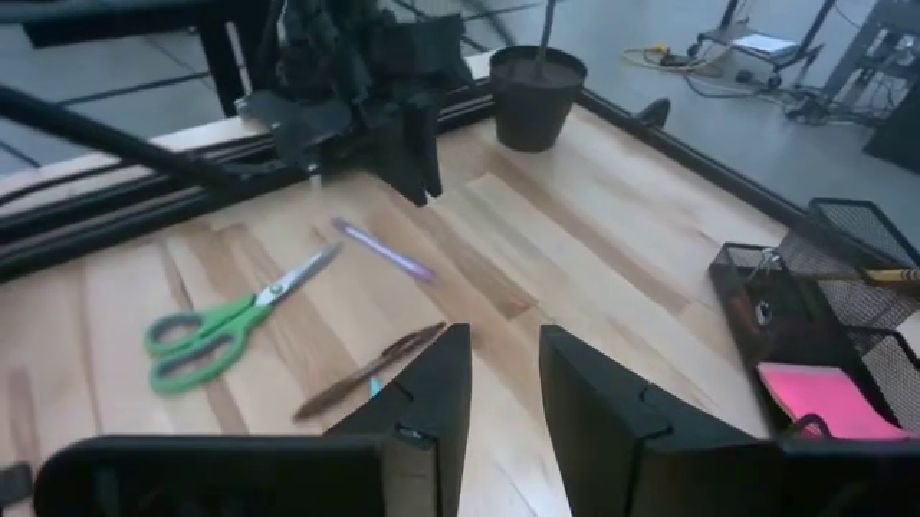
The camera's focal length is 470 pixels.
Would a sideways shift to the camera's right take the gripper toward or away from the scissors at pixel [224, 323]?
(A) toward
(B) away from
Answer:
(B)
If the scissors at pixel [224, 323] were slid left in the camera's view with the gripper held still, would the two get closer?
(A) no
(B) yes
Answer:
(A)
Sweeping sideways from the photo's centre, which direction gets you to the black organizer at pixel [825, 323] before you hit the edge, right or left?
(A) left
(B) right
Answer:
(B)
